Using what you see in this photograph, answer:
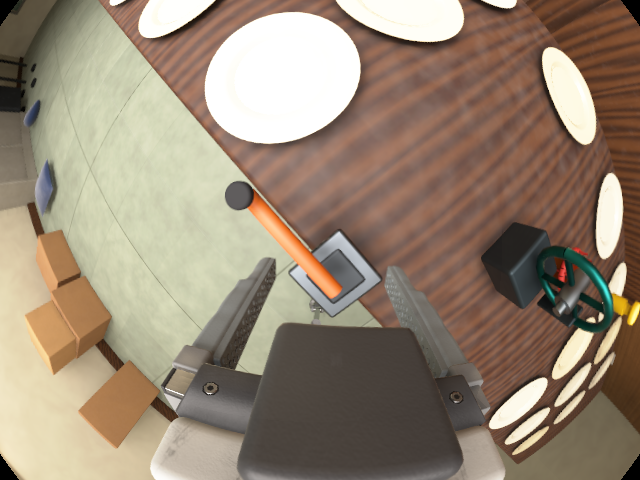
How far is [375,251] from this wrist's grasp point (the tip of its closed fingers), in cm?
21.7

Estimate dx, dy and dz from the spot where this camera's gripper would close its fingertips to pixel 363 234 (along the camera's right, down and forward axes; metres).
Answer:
(0.061, -0.032, 0.196)

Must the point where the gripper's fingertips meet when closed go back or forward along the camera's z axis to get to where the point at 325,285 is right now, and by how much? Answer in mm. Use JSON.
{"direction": "forward", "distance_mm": 87}

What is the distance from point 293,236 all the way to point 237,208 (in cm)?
6.7

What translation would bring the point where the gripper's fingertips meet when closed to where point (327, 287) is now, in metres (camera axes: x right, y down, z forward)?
(0.000, 0.029, 0.087)

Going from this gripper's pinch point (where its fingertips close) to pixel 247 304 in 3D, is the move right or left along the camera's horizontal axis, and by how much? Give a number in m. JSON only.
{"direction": "left", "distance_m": 0.044}

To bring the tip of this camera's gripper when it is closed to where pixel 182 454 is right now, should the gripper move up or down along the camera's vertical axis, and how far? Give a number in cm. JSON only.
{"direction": "down", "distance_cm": 2.1}

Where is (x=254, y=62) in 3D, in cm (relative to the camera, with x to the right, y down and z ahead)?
(-11.1, -30.2, 30.3)

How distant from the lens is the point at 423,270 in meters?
0.37

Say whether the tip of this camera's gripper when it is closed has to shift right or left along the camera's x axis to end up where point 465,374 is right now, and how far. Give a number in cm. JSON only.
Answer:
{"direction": "right", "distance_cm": 4.5}

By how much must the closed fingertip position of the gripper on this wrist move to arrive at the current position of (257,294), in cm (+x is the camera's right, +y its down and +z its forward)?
(-4.2, 0.6, -4.7)

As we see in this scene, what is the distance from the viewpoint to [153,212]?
1194 millimetres

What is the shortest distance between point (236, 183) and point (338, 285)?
0.509 ft

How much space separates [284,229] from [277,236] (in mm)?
11

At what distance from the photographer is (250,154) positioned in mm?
345

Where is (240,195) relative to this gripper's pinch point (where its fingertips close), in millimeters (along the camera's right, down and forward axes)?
(-87, -68, 50)

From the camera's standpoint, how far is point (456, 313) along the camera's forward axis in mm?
385

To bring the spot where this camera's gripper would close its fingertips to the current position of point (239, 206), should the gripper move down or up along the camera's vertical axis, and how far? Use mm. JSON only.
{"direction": "up", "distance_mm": 57}

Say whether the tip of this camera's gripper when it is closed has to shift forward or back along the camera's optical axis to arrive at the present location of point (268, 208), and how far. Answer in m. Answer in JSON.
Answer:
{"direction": "forward", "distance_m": 0.077}

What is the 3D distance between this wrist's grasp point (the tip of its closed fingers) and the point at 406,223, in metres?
0.23
